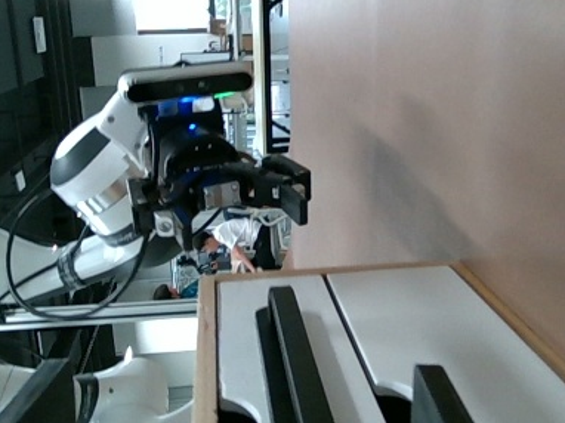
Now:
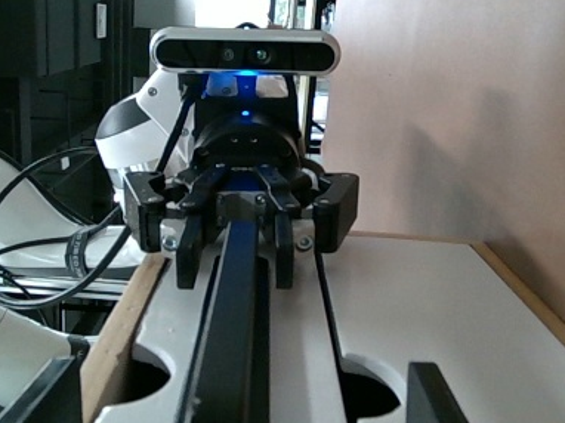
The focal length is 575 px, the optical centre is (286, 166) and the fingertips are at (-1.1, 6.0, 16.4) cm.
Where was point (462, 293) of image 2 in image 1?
[450, 312]
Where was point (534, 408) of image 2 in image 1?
[522, 409]
